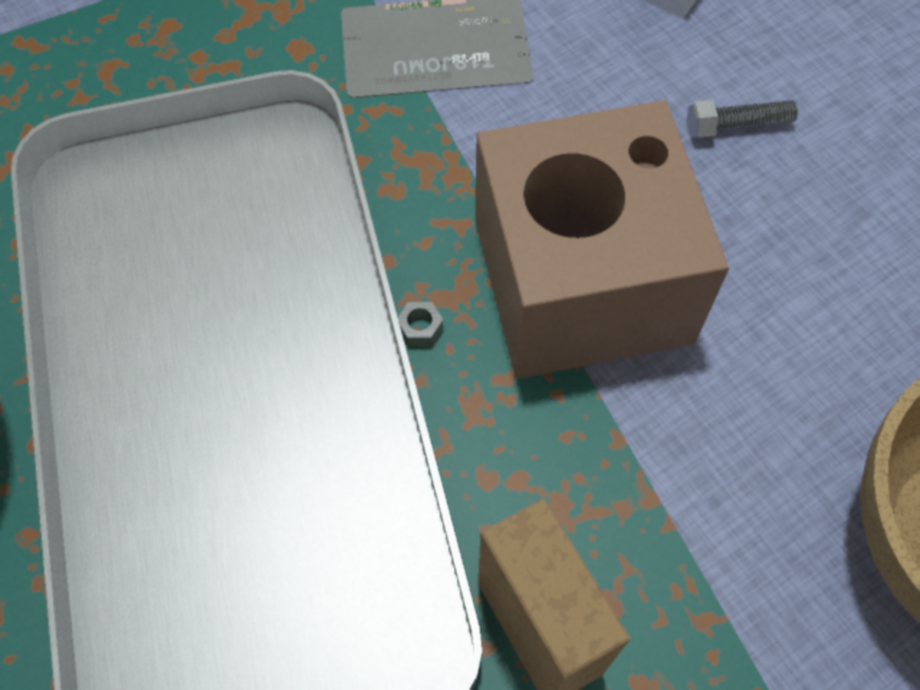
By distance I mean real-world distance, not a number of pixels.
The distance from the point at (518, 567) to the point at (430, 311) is 14 centimetres.
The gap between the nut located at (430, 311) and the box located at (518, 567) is 9 centimetres.
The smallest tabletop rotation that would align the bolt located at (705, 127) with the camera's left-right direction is 7 deg.
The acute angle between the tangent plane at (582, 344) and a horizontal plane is 90 deg.
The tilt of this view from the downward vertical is 26 deg.
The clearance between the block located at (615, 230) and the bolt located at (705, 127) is 3 centimetres.
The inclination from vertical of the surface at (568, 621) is 90 deg.
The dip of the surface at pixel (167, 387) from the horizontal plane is 0 deg.
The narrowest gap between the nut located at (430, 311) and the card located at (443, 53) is 11 centimetres.
